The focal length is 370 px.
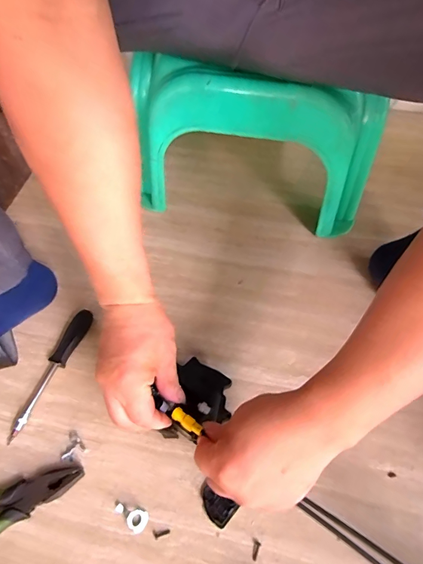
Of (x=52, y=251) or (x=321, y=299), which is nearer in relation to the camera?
(x=321, y=299)

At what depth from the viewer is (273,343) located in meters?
0.478

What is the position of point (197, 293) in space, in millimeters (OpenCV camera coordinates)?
(-20, 16, 520)

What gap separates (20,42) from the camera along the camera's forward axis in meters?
0.223

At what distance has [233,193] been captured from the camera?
25.28 inches

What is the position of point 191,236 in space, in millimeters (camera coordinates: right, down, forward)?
(-31, -71, 574)

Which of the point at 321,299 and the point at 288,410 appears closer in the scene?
the point at 288,410

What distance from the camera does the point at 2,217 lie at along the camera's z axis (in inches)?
15.93

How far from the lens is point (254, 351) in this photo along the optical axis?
0.473 meters

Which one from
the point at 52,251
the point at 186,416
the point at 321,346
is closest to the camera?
the point at 186,416

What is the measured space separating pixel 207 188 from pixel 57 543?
532mm

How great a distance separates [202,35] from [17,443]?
46.7cm

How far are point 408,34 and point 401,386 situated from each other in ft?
0.853

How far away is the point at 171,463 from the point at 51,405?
0.161 metres

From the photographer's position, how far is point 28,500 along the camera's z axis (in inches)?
14.76

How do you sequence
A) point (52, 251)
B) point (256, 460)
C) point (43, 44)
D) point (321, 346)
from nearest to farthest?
point (43, 44), point (256, 460), point (321, 346), point (52, 251)

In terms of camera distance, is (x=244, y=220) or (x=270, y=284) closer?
(x=270, y=284)

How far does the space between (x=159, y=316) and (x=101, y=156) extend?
147 millimetres

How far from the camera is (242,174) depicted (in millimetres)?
670

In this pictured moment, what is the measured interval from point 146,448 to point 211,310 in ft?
0.628

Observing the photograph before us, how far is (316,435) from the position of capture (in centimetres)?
27.1

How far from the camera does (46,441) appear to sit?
0.419m

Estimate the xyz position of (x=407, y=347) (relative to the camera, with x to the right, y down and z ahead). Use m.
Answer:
(0.133, 0.045, 0.249)
